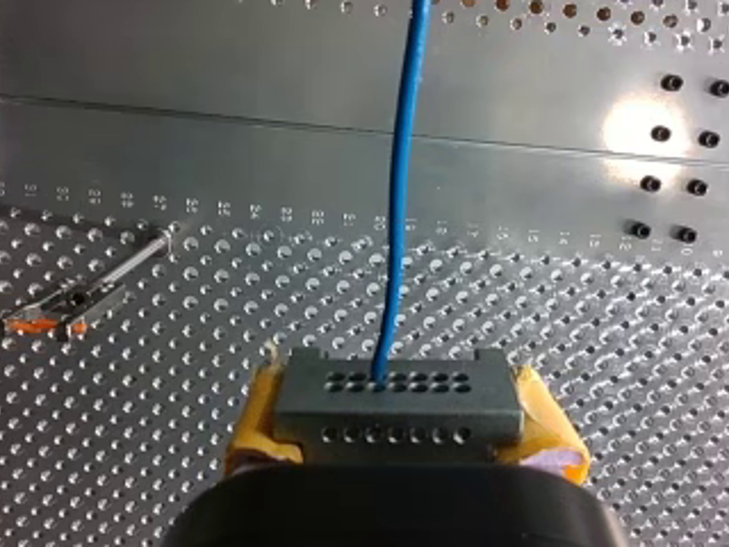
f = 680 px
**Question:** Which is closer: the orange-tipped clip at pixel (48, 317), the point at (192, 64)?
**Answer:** the orange-tipped clip at pixel (48, 317)

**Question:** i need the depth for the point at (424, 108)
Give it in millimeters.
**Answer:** 420 mm

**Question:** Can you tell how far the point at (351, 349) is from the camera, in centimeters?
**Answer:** 46.6 cm

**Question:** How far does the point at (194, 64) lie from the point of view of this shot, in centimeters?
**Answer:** 41.7 cm

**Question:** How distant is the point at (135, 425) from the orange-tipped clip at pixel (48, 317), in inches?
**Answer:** 8.0 in

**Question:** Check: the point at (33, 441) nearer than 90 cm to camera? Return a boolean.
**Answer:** true

